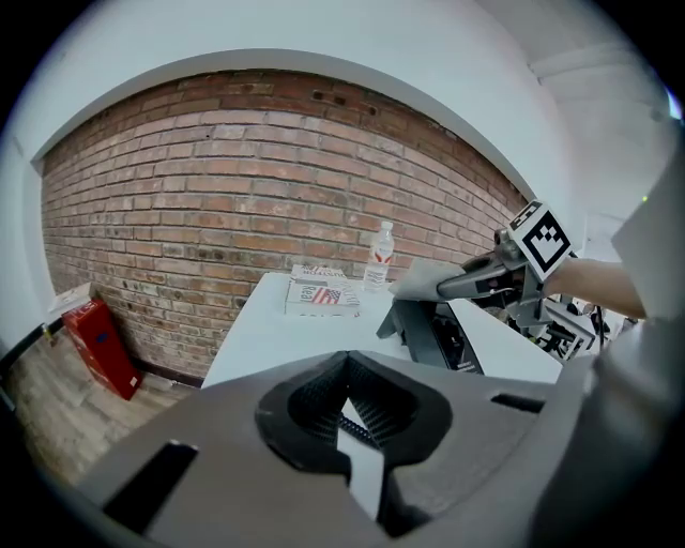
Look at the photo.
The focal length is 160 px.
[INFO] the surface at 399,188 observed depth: 54.2 centimetres.
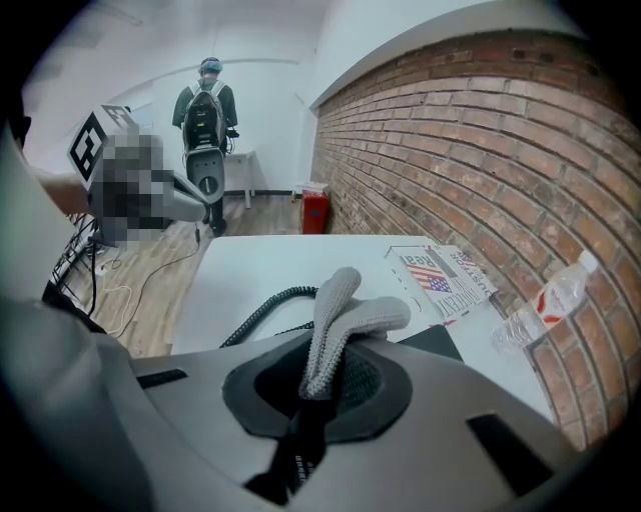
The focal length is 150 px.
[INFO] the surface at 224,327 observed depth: 15.8 centimetres.
